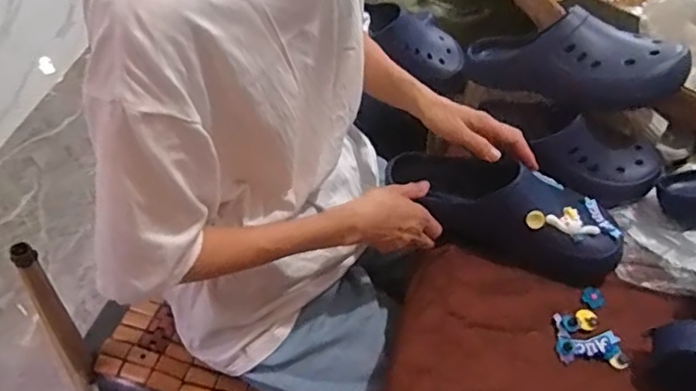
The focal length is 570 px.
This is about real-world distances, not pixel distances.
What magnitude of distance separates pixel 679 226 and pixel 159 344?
71.9 cm

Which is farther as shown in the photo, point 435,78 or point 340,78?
point 435,78

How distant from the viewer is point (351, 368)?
28.19 inches

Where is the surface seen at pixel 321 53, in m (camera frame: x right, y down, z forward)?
(-0.027, -0.142, 0.567)

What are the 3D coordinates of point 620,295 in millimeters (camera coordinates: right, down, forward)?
(324, 119, 671)

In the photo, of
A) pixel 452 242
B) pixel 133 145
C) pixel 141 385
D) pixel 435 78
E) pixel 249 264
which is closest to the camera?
pixel 133 145

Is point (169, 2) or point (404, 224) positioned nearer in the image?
point (169, 2)

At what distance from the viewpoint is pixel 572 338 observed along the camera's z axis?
62.1 centimetres

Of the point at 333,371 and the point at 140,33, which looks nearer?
the point at 140,33

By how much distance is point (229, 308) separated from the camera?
2.280ft

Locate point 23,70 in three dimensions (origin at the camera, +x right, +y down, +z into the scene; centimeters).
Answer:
(-95.7, -37.0, 168.4)

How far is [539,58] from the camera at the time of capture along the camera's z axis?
752 millimetres

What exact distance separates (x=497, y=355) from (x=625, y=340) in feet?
0.500

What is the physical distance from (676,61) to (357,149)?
42.0cm

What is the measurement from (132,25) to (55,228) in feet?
4.272

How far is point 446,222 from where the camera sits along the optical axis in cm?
68.4

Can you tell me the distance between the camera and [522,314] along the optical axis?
2.098 feet

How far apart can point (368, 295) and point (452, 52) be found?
0.429 m

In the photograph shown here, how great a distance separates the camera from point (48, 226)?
1.520 meters

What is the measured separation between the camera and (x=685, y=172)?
29.68 inches

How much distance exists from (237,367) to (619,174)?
0.553 metres

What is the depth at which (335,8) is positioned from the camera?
21.98 inches

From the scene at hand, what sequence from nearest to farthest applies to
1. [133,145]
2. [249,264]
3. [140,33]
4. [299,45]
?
[140,33] → [133,145] → [299,45] → [249,264]
